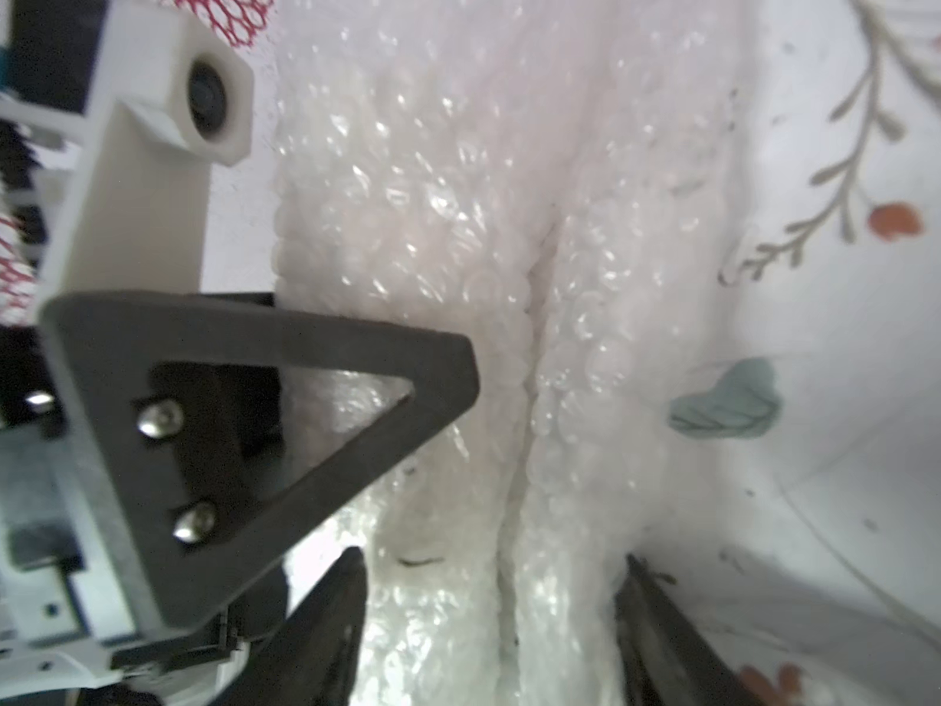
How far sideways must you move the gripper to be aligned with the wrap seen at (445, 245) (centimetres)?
left 1.0 cm
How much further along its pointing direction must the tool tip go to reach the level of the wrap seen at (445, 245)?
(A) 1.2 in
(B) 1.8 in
A
